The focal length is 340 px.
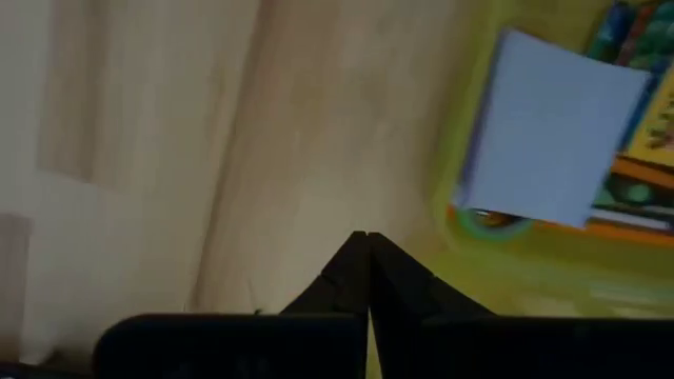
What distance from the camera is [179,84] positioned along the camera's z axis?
17.0 centimetres

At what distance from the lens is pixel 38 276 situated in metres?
0.194

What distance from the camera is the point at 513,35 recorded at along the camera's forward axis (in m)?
0.168

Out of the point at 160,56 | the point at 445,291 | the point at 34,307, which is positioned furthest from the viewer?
the point at 34,307

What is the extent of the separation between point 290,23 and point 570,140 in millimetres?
156

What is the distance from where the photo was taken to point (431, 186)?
0.194 m

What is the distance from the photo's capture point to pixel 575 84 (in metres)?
0.171

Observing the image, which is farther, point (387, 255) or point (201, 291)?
point (201, 291)

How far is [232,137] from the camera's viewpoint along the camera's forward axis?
0.180 meters

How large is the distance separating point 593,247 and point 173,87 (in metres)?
0.255

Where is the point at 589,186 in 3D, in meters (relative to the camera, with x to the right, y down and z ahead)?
(0.138, -0.004, 0.187)

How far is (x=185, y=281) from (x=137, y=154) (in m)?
0.078

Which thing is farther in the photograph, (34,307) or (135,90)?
(34,307)

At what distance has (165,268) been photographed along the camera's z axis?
0.650 feet

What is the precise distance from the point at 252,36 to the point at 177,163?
7.7 cm

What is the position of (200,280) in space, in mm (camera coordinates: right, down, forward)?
(-83, 52, 202)

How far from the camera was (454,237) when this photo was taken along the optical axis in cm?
20.3

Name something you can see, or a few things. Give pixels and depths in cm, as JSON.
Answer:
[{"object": "orange pen", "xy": [643, 175], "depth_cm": 18.8}]
